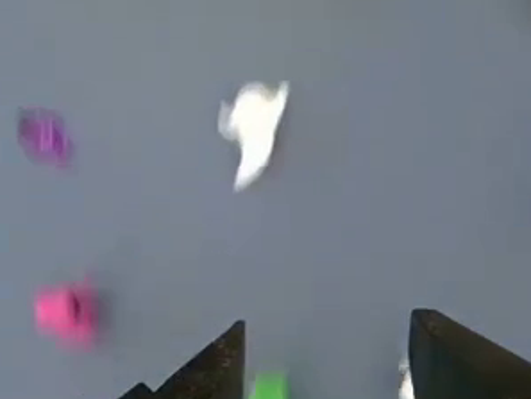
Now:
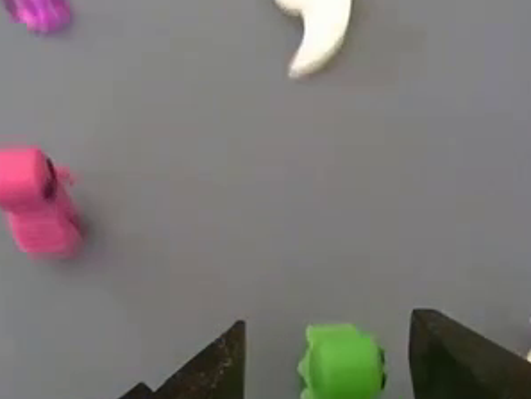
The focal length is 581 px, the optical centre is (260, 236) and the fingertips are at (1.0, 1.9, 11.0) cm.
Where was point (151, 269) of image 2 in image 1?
[149, 340]
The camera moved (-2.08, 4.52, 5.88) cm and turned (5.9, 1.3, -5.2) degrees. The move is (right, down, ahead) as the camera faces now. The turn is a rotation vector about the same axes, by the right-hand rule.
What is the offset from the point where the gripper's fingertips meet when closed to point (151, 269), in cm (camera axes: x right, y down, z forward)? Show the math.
Same point in image 1: (149, 340)
Lens distortion: small
Without the rotation = (149, 340) rotated by (-5.9, -1.3, 5.2) degrees = (121, 392)
Parallax in y = 392 - 269 = 123 px
Pixels from centre = 392 - 236 = 156 px
Depth = (focal length * move down - pixels from centre * move ahead) / parallax = (581 * 4.52 - 156 * 5.88) / 123 = (2626.12 - 917.28) / 123 = 1708.84 / 123 = 13.9 cm
Right of the camera = (x - centre x) * depth / focal length = (151 - 260) * 13.9 / 581 = -2.6 cm
Down from the camera = (y - centre y) * depth / focal length = (269 - 236) * 13.9 / 581 = 0.8 cm
From the fingertips = (right, down, depth) - fingertips = (-2.6, 0.8, 13.9) - (1.0, 1.9, 11.0) = (-3.6, -1.1, 2.9) cm
If I closed now, would that point be between the fingertips? no
